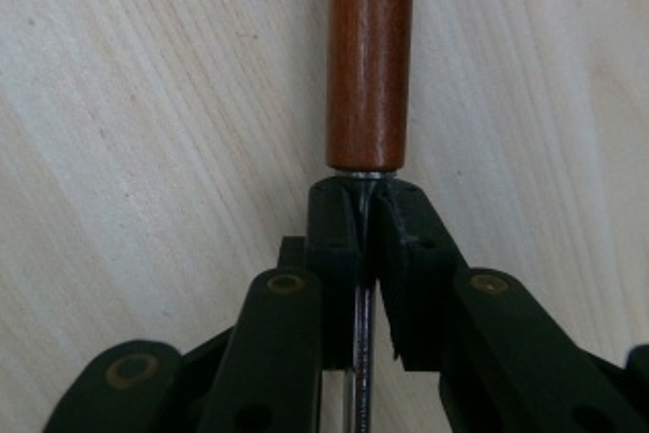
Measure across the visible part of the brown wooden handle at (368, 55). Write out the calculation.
Physical size ≈ 1.5 cm
Endpoints: (330, 55), (410, 57)
Size in pixels = √((410 − 330)² + (57 − 55)²) = 80 px
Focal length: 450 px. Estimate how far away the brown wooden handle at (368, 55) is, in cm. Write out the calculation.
Distance = focal length × physical size / size in pixels = 450 × 1.5 / 80 = 8.4 cm
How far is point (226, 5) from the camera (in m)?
0.100
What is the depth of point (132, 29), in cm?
9.8
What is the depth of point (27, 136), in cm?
9.9
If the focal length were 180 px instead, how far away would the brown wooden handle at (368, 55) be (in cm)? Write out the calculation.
Distance = focal length × physical size / size in pixels = 180 × 1.5 / 80 = 3.4 cm
